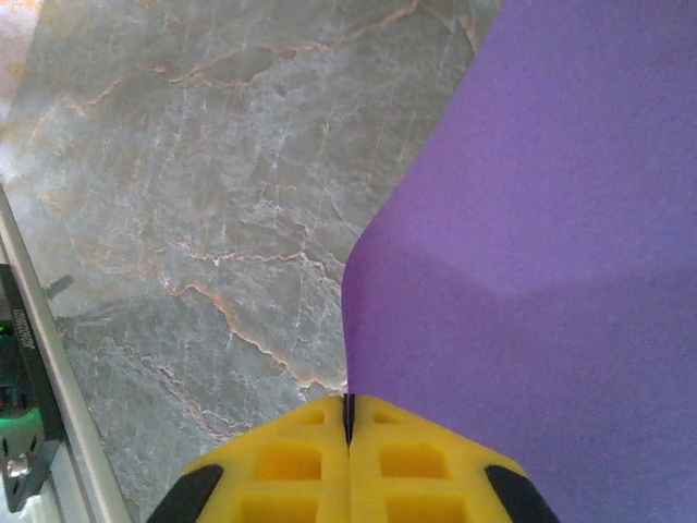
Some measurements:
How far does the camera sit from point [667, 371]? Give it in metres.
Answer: approx. 0.080 m
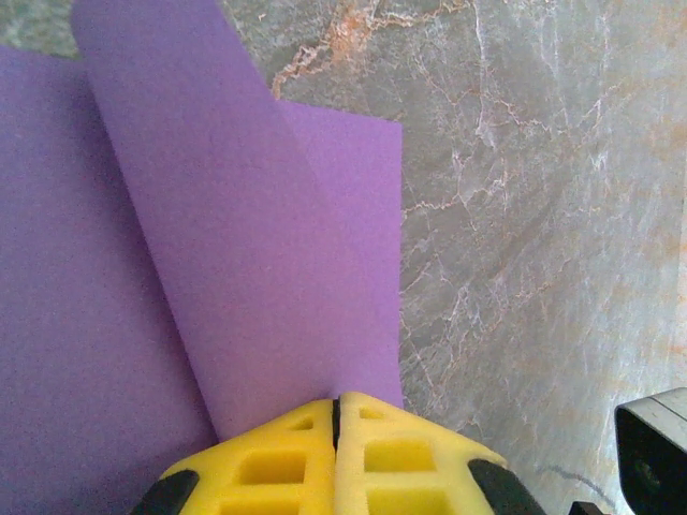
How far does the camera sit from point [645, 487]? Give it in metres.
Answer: approx. 0.139 m
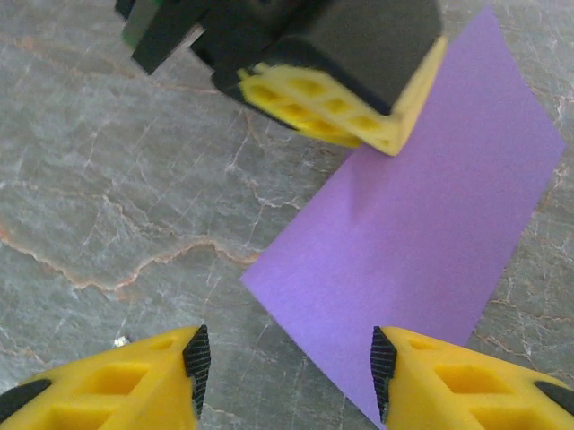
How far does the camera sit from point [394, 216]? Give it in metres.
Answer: approx. 0.133 m
